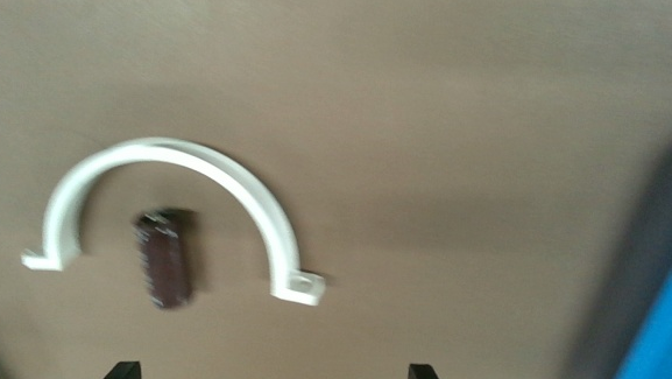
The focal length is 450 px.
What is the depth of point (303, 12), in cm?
24.0
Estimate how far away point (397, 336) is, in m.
0.316
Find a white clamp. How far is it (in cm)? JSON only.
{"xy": [255, 196], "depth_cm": 26.5}
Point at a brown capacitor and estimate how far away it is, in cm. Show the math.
Pixel: (164, 257)
Edges: (158, 210), (168, 307)
Span in the image = sqrt((168 - 158)**2 + (307 - 210)**2) = 98 px
True span ~ 6.4 cm
Distance = focal length * true span / span in the image = 450 * 6.4 / 98 = 29.4 cm
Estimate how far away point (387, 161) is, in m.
0.266
